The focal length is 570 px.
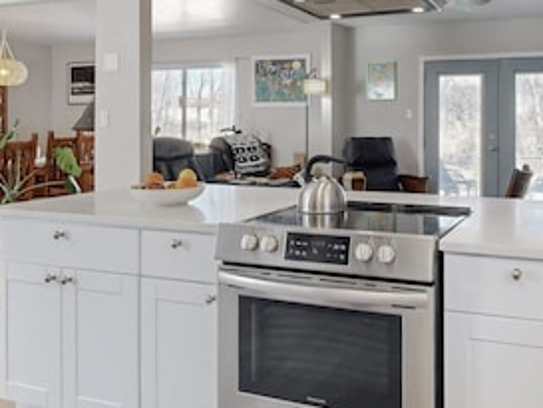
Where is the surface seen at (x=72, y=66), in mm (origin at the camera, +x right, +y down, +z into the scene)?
(-2794, -2037, 8831)

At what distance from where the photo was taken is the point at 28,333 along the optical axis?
8.43 feet

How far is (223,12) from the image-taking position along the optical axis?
5782mm

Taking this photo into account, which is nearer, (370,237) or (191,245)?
(370,237)

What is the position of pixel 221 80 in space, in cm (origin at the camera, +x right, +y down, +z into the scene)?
(-62, -165, 772)

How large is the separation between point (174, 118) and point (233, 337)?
6530 millimetres

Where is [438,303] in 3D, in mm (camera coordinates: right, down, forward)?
(497, 290, 1686)

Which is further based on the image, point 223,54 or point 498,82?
point 223,54

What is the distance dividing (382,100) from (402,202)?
458cm

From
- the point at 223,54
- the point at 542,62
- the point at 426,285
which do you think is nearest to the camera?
the point at 426,285

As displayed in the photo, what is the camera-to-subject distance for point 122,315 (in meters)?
2.30

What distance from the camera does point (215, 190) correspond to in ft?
10.1

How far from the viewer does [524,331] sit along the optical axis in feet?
5.13

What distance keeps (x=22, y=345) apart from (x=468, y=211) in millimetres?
1823

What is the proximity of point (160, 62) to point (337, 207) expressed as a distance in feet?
21.5

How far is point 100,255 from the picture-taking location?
91.0 inches

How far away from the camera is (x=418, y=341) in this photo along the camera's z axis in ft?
5.46

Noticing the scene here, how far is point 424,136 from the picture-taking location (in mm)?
6442

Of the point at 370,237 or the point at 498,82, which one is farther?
the point at 498,82

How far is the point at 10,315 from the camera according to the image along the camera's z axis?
2.61 m

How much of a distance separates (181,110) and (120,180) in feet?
14.7

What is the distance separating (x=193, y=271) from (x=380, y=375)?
0.74m

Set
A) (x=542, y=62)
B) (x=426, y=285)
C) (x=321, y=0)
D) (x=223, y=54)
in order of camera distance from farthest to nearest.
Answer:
(x=223, y=54) → (x=542, y=62) → (x=321, y=0) → (x=426, y=285)
